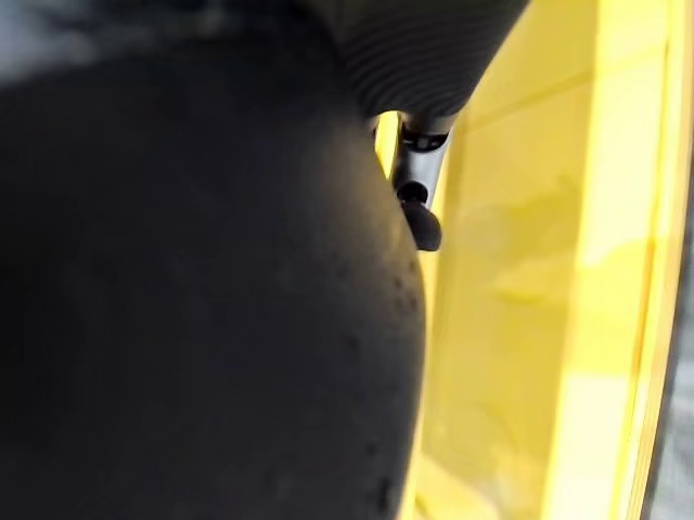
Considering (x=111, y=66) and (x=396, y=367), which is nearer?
(x=111, y=66)

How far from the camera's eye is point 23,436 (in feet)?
0.120

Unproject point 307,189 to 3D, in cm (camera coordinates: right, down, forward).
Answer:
(-0.4, -1.4, 5.5)

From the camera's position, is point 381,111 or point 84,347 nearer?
point 84,347

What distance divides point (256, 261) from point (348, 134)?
3.0cm

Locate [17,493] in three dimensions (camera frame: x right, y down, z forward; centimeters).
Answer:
(-3.4, 2.3, 3.6)

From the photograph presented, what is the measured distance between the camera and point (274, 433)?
0.051m

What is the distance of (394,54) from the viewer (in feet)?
0.210

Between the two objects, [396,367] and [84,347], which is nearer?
[84,347]

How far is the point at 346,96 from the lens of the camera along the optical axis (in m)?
0.063

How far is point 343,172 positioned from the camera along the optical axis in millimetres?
59

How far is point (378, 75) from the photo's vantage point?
0.223 ft

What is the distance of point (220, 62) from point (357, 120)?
2.6 centimetres

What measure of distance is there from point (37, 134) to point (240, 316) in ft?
0.104

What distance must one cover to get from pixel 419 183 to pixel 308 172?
7.0 centimetres

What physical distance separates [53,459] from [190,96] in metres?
0.047

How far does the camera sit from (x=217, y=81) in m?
0.049

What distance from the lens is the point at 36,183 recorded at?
39 mm

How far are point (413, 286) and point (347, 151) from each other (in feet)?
0.096

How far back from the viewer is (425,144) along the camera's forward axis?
0.341 ft

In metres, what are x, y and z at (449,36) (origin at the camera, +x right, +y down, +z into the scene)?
(0.021, -0.043, 0.061)
